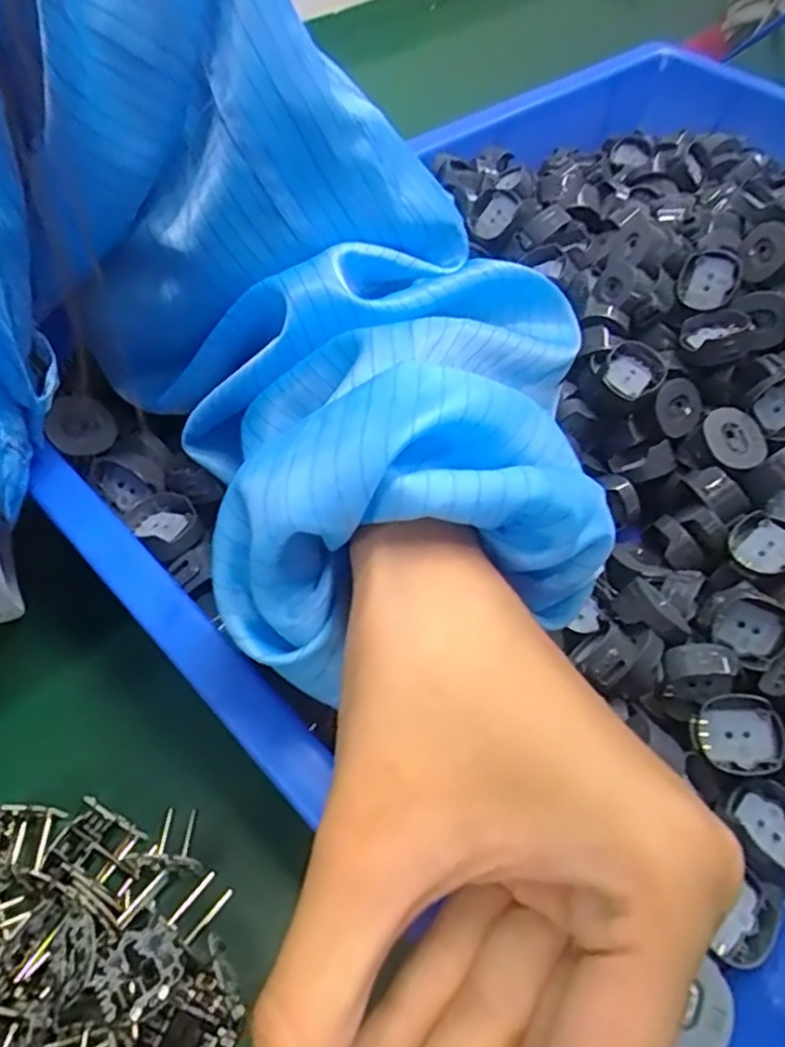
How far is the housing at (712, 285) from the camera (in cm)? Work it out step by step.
Edge pixels: (676, 281), (740, 281)
Real size ≈ 2.9 cm
Apparent size = 740 - 676 = 64 px
Focal length ≈ 660 px
Depth = focal length · real size / apparent size = 660 · 2.9 / 64 = 29.9 cm
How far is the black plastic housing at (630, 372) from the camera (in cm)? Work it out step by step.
Edge pixels: (653, 349), (612, 395)
Real size ≈ 2.6 cm
Apparent size = √((653 - 612)² + (395 - 349)²) = 62 px
Depth = focal length · real size / apparent size = 660 · 2.6 / 62 = 27.7 cm
